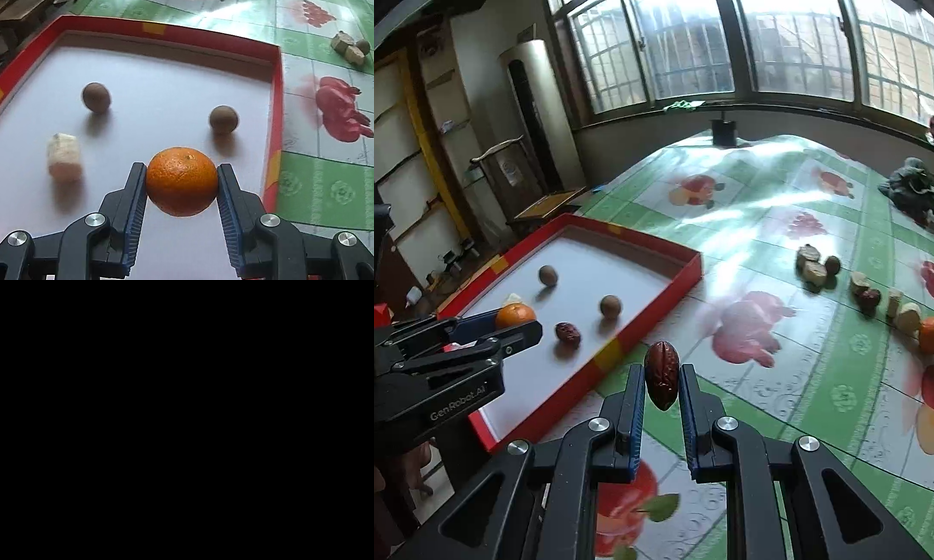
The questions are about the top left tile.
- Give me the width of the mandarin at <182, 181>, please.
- About 3.1 centimetres
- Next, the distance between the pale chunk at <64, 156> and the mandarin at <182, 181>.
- About 10.0 centimetres
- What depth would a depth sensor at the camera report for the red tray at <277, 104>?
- About 20.7 centimetres
